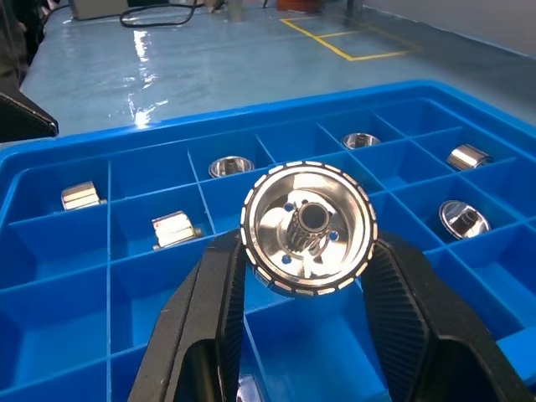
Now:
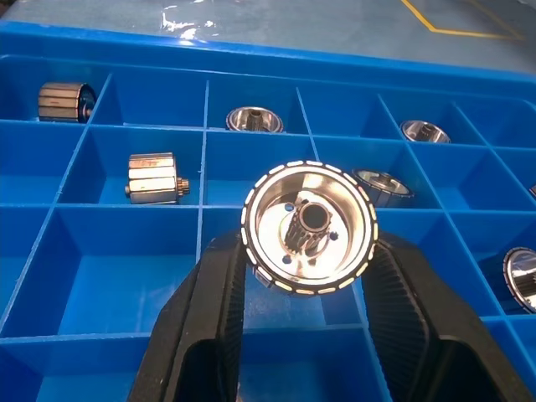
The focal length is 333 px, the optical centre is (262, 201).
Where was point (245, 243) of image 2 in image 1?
on the gripper
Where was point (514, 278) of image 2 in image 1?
[451, 224]
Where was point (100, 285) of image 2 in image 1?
[150, 318]
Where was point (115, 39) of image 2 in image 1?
[112, 135]
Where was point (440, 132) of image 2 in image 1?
[371, 137]
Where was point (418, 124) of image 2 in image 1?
[353, 136]
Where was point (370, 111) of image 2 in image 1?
[315, 136]
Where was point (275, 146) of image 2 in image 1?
[252, 180]
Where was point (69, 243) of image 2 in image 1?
[120, 291]
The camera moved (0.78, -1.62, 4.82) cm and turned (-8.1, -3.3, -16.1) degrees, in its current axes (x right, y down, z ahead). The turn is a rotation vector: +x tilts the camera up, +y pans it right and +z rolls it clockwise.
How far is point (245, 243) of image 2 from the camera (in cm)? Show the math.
Same point in image 1: it moves with the camera, so can't triangulate
Depth ≈ 8.3 cm
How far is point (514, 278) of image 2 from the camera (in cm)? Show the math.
Same point in image 1: (451, 224)
Lens distortion: small
Without the rotation = (451, 224) rotated by (8.1, 3.3, 16.1) degrees = (467, 233)
Disparity in x = 467 - 514 = -47 px
Pixels from centre = 467 - 262 = 205 px
Depth = (focal length * move right - pixels from centre * move ahead) / disparity = (333 * 0.78 - 205 * 4.82) / (-47) = (259.74 - 988.1) / (-47) = -728.36 / (-47) = 15.5 cm
